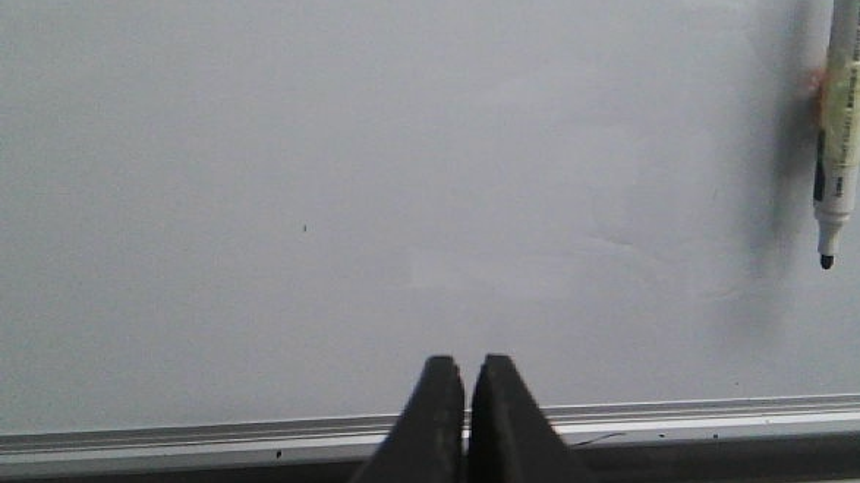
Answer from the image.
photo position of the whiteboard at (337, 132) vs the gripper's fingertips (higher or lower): higher
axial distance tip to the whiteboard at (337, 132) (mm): 164
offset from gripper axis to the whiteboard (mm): 47 to the left, 2 up
